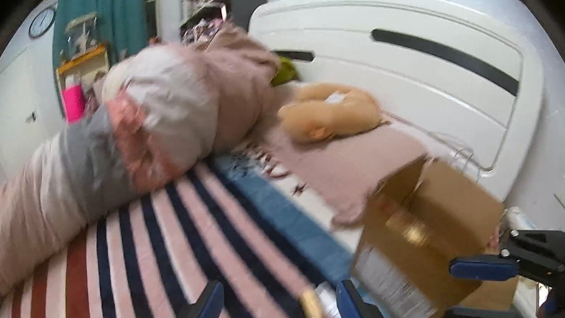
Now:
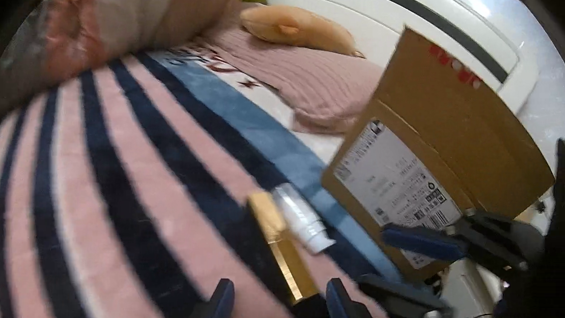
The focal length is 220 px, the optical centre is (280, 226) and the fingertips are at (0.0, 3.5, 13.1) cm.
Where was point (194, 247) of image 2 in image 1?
out of view
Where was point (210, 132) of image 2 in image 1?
[277, 245]
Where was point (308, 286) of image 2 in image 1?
out of view
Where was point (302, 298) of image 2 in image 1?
out of view
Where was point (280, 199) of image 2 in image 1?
[319, 293]
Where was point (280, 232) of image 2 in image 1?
[318, 314]
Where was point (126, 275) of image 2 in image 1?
out of view
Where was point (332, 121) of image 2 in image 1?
[357, 220]
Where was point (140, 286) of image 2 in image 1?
out of view
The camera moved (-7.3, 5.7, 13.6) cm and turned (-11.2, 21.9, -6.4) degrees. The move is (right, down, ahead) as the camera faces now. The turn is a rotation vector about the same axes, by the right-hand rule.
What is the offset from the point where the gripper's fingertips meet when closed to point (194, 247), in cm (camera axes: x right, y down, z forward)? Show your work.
In image 1: out of view, so can't triangulate
Depth by eye ~ 14.3 cm
Right of the camera ~ -5.9 cm
Down from the camera ~ 1.4 cm
Offset = (right, down, depth) - fingertips = (-5.9, 1.4, 14.3) - (0.0, 3.5, 13.1) = (-5.9, -2.1, 1.2) cm
If I closed now, would that point be between the fingertips? no
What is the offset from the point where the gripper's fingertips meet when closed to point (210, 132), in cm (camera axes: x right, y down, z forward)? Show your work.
In image 1: (277, 245)
Lens distortion: too large to triangulate
Depth by eye ~ 21.3 cm
Right of the camera ~ -7.5 cm
Down from the camera ~ -10.1 cm
Offset = (right, down, depth) - fingertips = (-7.5, -10.1, 21.3) - (0.0, 3.5, 13.1) = (-7.5, -13.6, 8.2) cm
If I closed now, would that point be between the fingertips? no
